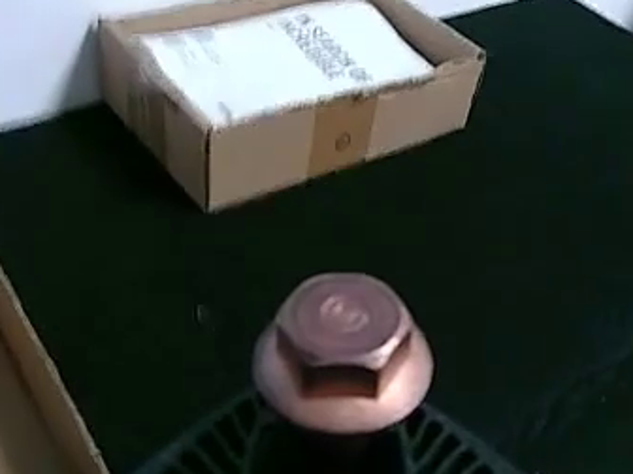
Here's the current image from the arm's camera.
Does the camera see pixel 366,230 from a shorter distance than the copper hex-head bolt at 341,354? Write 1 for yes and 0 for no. 0
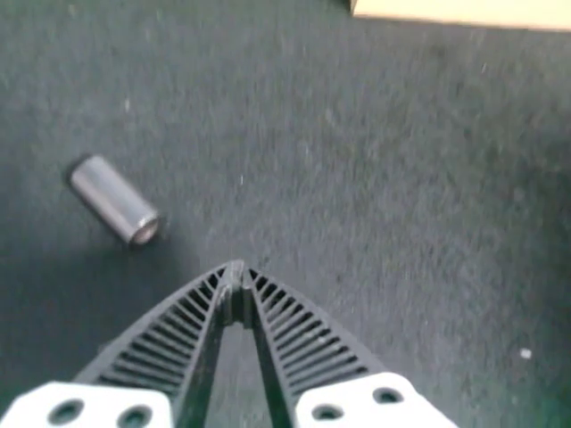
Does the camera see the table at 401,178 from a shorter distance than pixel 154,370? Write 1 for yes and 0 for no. 0
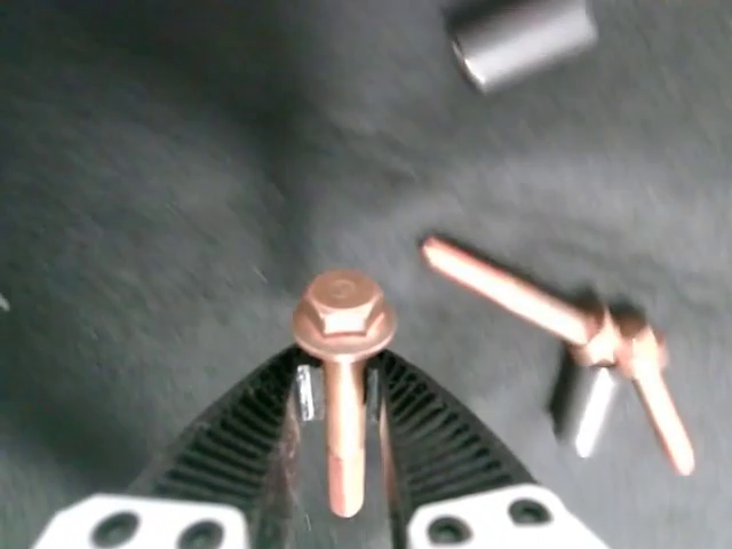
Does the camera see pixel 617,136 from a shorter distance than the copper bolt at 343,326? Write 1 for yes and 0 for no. 0
